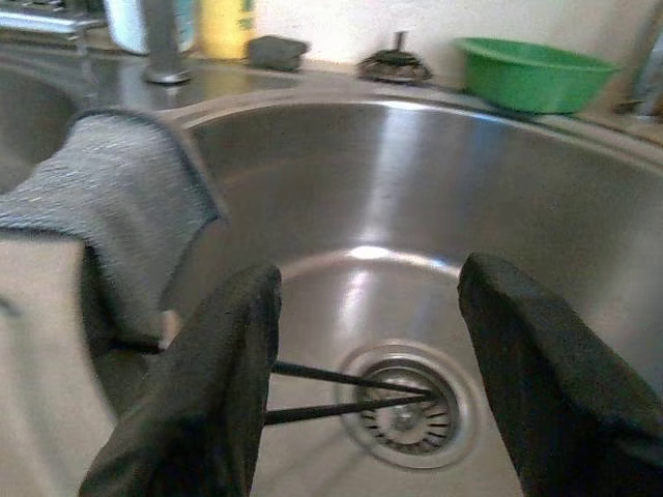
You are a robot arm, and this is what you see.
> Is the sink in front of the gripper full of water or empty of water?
The sink is empty of water.
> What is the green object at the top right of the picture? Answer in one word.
Bowl
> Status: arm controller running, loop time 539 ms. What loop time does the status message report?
The reported loop time is 539 ms.
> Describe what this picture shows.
A gripper with two dark fingers reaches into a round stainless steel sink, with a grey cloth draped on the left and a few items along the back edge.
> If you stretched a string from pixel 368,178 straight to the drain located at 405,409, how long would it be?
Around 0.208 meters
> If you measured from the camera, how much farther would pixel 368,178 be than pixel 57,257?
Around 0.238 meters
